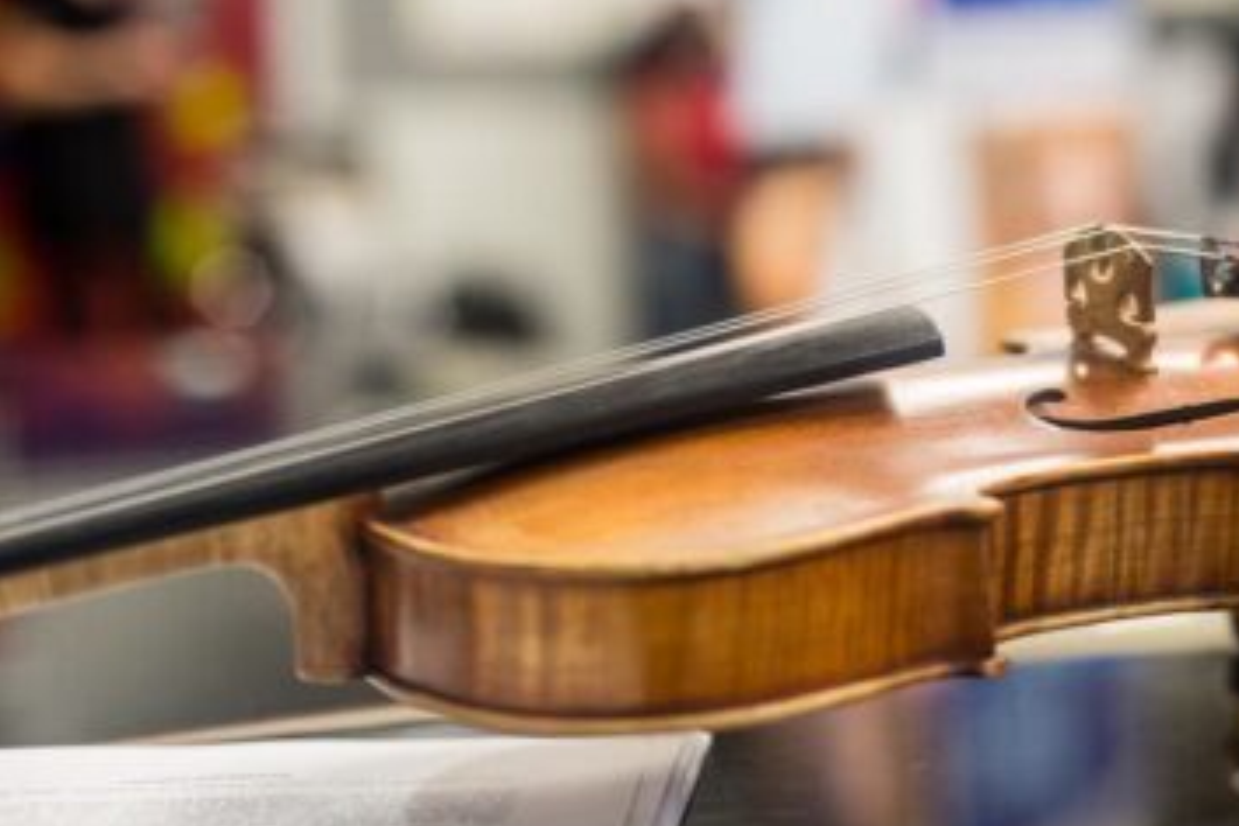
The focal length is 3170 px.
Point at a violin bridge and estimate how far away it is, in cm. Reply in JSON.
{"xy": [1111, 302], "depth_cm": 75.4}
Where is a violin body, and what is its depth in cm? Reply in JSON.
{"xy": [1062, 512], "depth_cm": 70.0}
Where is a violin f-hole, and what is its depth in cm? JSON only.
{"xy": [1188, 414], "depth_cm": 73.6}
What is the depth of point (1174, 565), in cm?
71.5
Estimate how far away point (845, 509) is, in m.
0.672
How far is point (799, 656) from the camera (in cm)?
66.0
